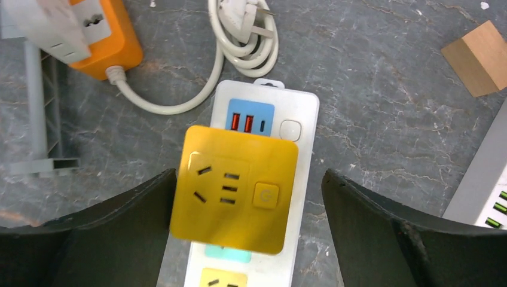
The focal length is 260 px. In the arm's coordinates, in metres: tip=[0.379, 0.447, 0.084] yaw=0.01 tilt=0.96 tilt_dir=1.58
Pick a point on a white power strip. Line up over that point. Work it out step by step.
White power strip: at (303, 174)
Where the gripper would land: (249, 173)
Gap right in the picture ≈ 0.039 m
Gap up in the picture ≈ -0.001 m
Picture right, in the arm's axes = (cos(yaw), sin(yaw)) = (cos(0.01), sin(0.01)) = (1.000, 0.010)
Picture up, in the arm's axes = (-sin(yaw), cos(yaw)) = (-0.010, 1.000)
Move = gap right × picture right + gap up × picture up = 0.039 × (1.000, 0.010) + (-0.001) × (-0.010, 1.000) = (0.039, -0.001) m
New position = tip + move = (0.379, 0.447) + (0.039, -0.001) = (0.418, 0.446) m
Distance to move = √(0.039² + (-0.001)²) = 0.039 m
Already lined up (within 0.02 m)? 0.039 ≥ 0.02, so no
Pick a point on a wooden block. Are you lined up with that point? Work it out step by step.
Wooden block: at (481, 59)
Where the gripper would land: (249, 173)
Gap right in the picture ≈ 0.175 m
Gap up in the picture ≈ 0.085 m
Picture right, in the arm's axes = (cos(yaw), sin(yaw)) = (cos(0.01), sin(0.01)) = (1.000, 0.010)
Picture up, in the arm's axes = (-sin(yaw), cos(yaw)) = (-0.010, 1.000)
Move = gap right × picture right + gap up × picture up = 0.175 × (1.000, 0.010) + 0.085 × (-0.010, 1.000) = (0.174, 0.087) m
New position = tip + move = (0.379, 0.447) + (0.174, 0.087) = (0.553, 0.534) m
Distance to move = √(0.174² + 0.087²) = 0.195 m
Lined up (within 0.02 m)? 0.195 ≥ 0.02, so no
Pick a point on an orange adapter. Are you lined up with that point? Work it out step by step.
Orange adapter: at (110, 42)
Where the gripper would land: (249, 173)
Gap right in the picture ≈ -0.107 m
Gap up in the picture ≈ 0.098 m
Picture right, in the arm's axes = (cos(yaw), sin(yaw)) = (cos(0.01), sin(0.01)) = (1.000, 0.010)
Picture up, in the arm's axes = (-sin(yaw), cos(yaw)) = (-0.010, 1.000)
Move = gap right × picture right + gap up × picture up = -0.107 × (1.000, 0.010) + 0.098 × (-0.010, 1.000) = (-0.108, 0.097) m
New position = tip + move = (0.379, 0.447) + (-0.108, 0.097) = (0.271, 0.544) m
Distance to move = √((-0.108)² + 0.097²) = 0.145 m
Lined up (within 0.02 m)? 0.145 ≥ 0.02, so no
